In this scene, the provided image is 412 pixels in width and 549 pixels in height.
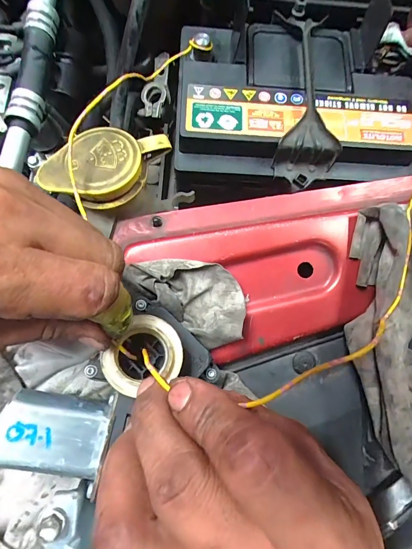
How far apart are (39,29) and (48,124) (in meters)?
0.136

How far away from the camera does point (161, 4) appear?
1.113 ft

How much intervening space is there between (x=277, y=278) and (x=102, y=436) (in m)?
0.151

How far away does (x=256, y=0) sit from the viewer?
12.53 inches

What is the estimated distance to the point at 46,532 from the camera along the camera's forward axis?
15.6 centimetres

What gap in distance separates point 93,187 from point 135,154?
3.6cm

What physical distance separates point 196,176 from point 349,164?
142 millimetres

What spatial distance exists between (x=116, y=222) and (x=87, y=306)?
0.436ft

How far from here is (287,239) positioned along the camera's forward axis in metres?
0.232

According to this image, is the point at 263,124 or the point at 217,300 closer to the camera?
the point at 217,300

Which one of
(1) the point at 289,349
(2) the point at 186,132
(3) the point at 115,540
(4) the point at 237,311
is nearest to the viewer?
(3) the point at 115,540

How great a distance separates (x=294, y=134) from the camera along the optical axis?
0.903ft

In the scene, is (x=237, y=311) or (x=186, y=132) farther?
(x=186, y=132)

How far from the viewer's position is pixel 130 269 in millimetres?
222

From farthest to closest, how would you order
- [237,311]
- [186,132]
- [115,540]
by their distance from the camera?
[186,132], [237,311], [115,540]

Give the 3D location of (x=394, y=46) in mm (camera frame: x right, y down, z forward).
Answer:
(176, -213, 303)

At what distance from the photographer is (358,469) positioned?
22.2 centimetres

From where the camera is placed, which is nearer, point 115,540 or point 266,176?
point 115,540

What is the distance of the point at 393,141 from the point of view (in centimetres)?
28.7

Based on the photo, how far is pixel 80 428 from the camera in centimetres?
17.2

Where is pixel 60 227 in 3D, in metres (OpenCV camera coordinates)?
(-0.058, -0.019, 0.130)

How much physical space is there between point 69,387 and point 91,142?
0.539 ft

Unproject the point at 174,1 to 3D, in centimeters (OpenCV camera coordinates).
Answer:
(-3.2, -28.0, 33.4)
